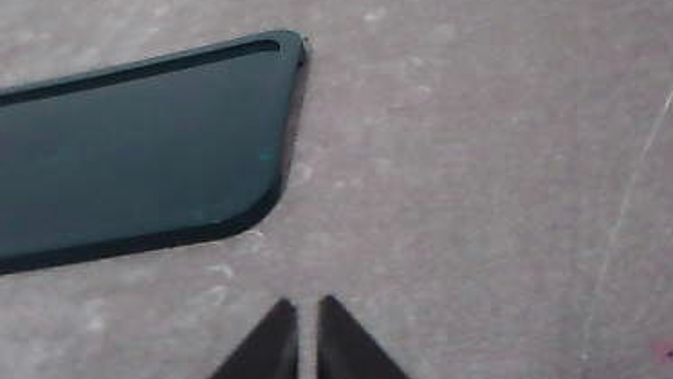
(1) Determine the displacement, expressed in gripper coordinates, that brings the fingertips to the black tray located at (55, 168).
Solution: 5.0 in left, then 3.8 in down, then 10.9 in forward
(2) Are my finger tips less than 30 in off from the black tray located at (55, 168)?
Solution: Yes
